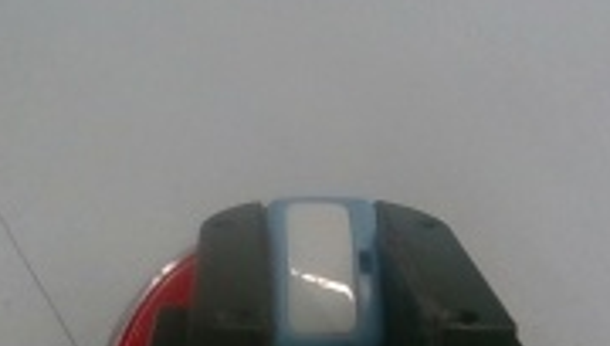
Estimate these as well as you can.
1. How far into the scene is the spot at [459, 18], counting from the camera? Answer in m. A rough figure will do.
0.22 m
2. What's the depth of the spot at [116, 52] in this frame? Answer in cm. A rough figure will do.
20 cm
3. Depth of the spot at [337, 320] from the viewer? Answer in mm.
89 mm
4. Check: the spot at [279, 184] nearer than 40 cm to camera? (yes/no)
yes
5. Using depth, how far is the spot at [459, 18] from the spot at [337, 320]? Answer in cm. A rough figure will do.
15 cm
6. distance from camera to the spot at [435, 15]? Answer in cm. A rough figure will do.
22 cm
